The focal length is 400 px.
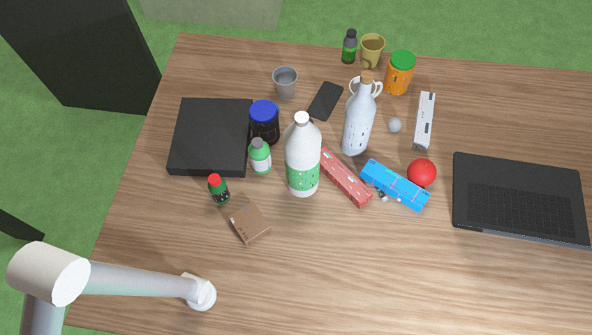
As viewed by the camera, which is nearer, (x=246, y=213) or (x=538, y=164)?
(x=246, y=213)

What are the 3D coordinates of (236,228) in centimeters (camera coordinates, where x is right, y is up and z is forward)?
(-15.2, -15.5, 100.9)

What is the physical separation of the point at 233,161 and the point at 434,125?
59.7cm

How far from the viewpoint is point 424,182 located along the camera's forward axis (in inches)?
40.80

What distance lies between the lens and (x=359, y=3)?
107.64 inches

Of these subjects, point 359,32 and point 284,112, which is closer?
point 284,112

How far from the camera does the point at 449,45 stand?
2.54 meters

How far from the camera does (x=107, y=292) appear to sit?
51.6 cm

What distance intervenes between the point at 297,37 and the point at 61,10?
53.92 inches

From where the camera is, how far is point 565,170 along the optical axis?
108.4 centimetres

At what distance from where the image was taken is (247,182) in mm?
1100

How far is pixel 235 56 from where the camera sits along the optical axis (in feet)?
4.33

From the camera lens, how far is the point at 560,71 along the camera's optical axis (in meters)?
1.26

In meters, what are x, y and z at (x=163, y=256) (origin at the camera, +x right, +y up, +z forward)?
(-0.336, -0.225, 1.006)

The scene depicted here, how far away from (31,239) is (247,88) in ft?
4.72

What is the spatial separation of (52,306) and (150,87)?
5.932 feet

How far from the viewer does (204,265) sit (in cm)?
99.3

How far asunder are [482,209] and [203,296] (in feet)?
2.39

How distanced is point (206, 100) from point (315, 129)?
1.491 ft

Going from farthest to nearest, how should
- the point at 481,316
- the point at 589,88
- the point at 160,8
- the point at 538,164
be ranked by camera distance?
the point at 160,8 > the point at 589,88 > the point at 538,164 > the point at 481,316

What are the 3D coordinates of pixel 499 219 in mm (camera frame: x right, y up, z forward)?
(523, -134, 1022)

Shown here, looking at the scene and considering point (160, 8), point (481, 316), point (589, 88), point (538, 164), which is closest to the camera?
point (481, 316)
